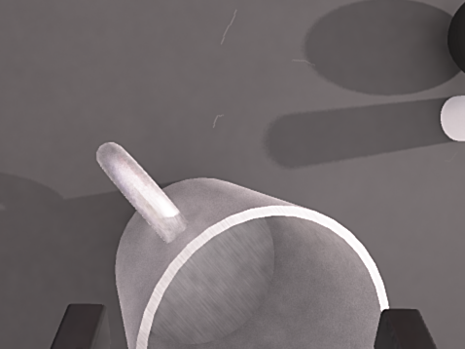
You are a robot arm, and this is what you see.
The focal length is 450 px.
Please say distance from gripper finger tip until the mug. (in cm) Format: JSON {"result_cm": 11.1}
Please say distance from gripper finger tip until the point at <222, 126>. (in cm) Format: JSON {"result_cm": 12.5}
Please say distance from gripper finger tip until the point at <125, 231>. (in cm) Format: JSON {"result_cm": 10.5}
